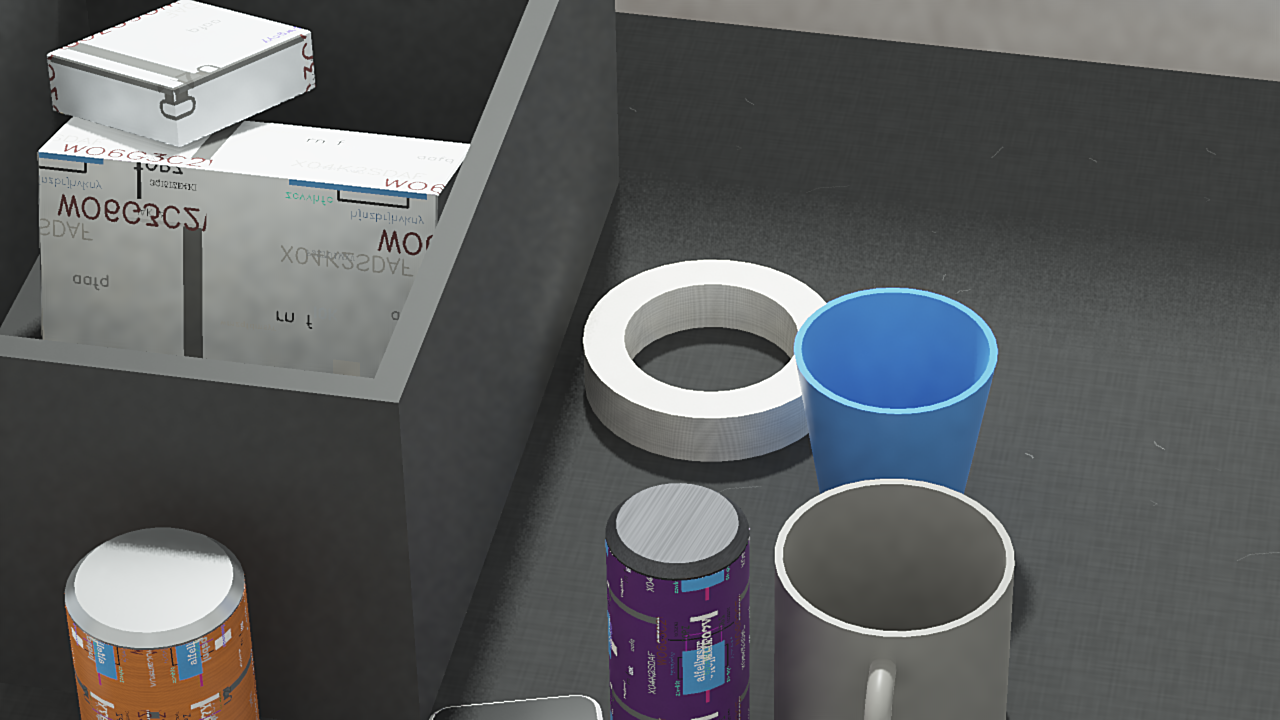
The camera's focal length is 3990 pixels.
[request] Tell me if the cup @ x=894, y=371 is nearer to the camera than 4 ft.
[reply] no
[request] The spot at x=667, y=661 nearer to the lens than the box @ x=181, y=72?
[reply] yes
[request] So how much further back is the spot at x=626, y=408 than the spot at x=198, y=671, then (feet)?
[reply] roughly 0.8 ft
[request] Could you tell me how far apart the box @ x=181, y=72 and the cup @ x=894, y=371 really are (feet)?
[reply] roughly 1.1 ft
